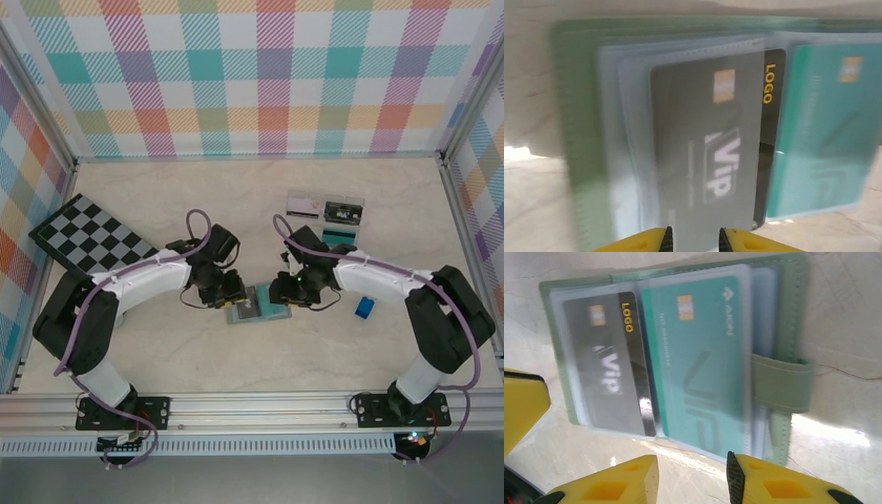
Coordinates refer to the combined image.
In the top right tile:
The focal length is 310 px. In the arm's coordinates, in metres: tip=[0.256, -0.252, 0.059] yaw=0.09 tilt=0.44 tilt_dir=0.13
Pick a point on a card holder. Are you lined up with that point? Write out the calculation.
Card holder: pixel (575, 132)
Spot straight below the gripper: (657, 183)
Error right in the image ≈ -0.026 m
Error up in the image ≈ 0.024 m
Image right, in the arm's axes = (cos(yaw), sin(yaw)) = (cos(0.09), sin(0.09)) = (0.996, 0.090)
Image up, in the arm's axes = (-sin(yaw), cos(yaw)) = (-0.090, 0.996)
Move = error right * image right + error up * image up = -0.026 * (0.996, 0.090) + 0.024 * (-0.090, 0.996) = (-0.028, 0.022) m
Target = tip + move = (0.256, -0.252) + (-0.028, 0.022) = (0.228, -0.230) m
Distance to move = sqrt((-0.028)^2 + 0.022^2) = 0.036 m
Lined up (within 0.02 m)? 0.036 >= 0.02, so no
